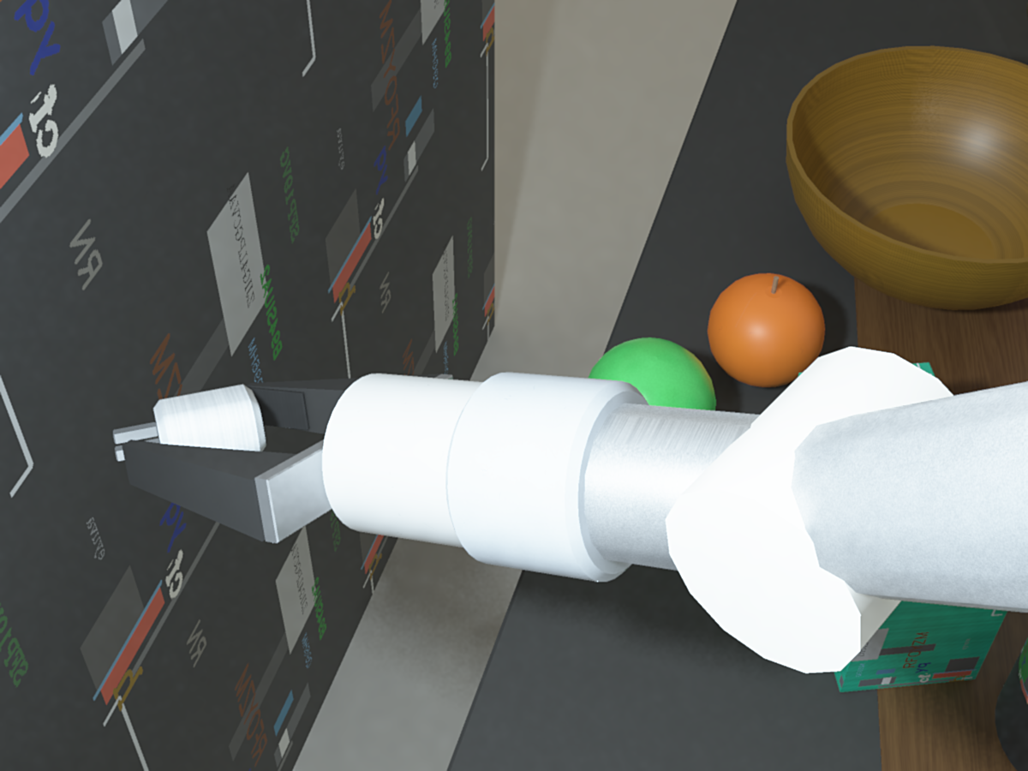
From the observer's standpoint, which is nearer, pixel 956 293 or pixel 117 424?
pixel 956 293

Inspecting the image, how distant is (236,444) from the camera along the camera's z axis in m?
0.560

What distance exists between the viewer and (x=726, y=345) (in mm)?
749

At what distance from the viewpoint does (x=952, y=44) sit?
3.252 ft

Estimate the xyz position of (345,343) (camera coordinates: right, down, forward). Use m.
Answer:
(-0.136, -0.034, 1.165)

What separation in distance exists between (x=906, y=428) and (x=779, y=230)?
53.0 centimetres

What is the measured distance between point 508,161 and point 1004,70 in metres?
1.079

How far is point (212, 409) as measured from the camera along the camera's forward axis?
22.04 inches

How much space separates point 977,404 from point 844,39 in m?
0.725

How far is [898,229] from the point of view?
2.810 feet

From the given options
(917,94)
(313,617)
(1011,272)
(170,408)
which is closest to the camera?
(170,408)

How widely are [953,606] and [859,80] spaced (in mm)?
371

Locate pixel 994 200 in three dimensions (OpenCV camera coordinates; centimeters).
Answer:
(28.7, -11.0, 86.4)

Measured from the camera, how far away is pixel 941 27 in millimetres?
1005

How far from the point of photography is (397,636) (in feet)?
4.583

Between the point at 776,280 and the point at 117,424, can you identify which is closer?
the point at 776,280

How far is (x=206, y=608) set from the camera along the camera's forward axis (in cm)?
100.5

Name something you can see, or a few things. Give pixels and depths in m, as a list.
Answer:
- plug (203,421): 0.556 m
